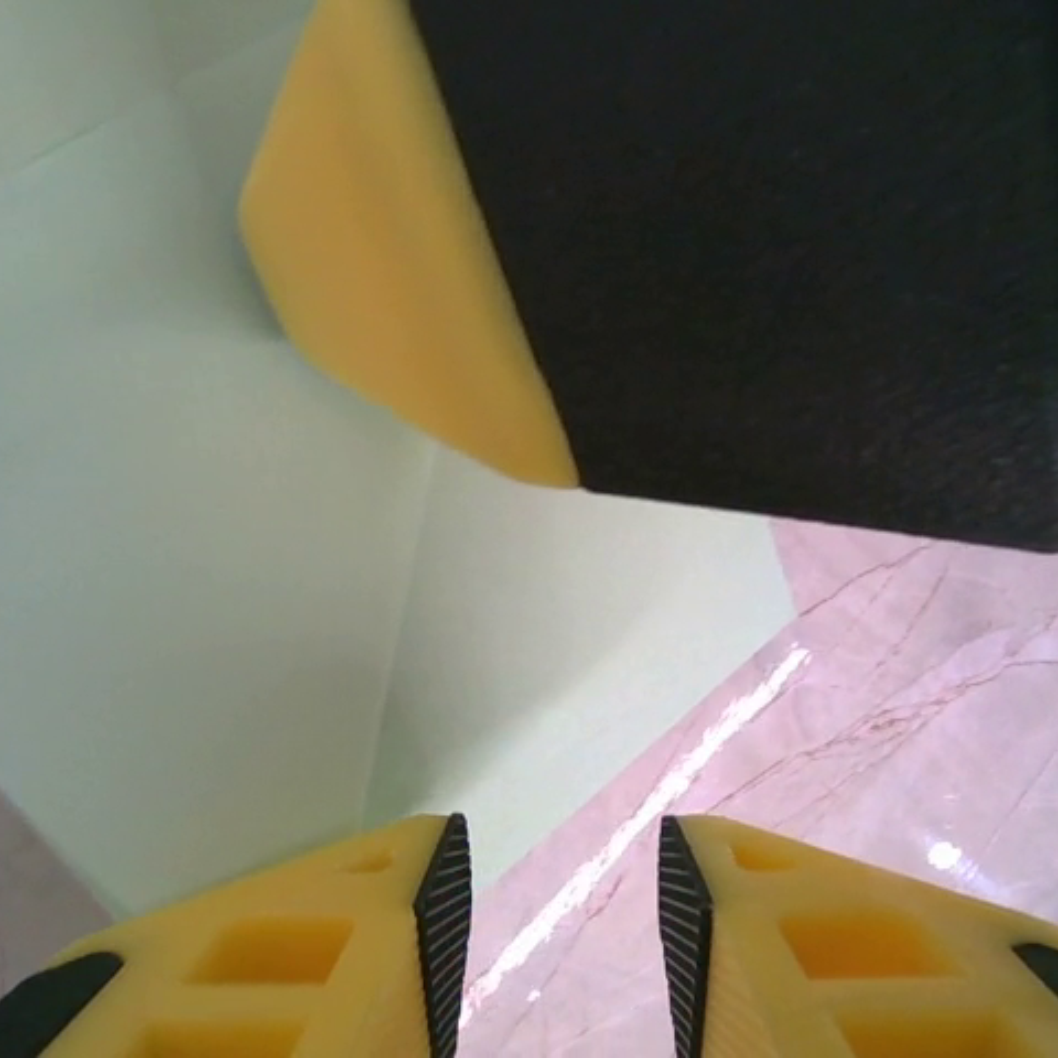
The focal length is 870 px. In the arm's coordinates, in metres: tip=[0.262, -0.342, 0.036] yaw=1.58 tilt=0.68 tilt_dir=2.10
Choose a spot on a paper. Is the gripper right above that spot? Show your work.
Paper: pixel (150, 552)
Spot straight below the gripper: (480, 800)
Error right in the image ≈ -0.035 m
Error up in the image ≈ 0.035 m
Image right, in the arm's axes = (cos(yaw), sin(yaw)) = (cos(1.58), sin(1.58)) = (-0.009, 1.000)
Image up, in the arm's axes = (-sin(yaw), cos(yaw)) = (-1.000, -0.009)
Move = error right × image right + error up × image up = -0.035 × (-0.009, 1.000) + 0.035 × (-1.000, -0.009) = (-0.035, -0.035) m
Goal = tip + move = (0.262, -0.342) + (-0.035, -0.035) = (0.227, -0.377) m
Distance to move = √((-0.035)² + (-0.035)²) = 0.049 m
Lined up (within 0.02 m)? 0.049 ≥ 0.02, so no
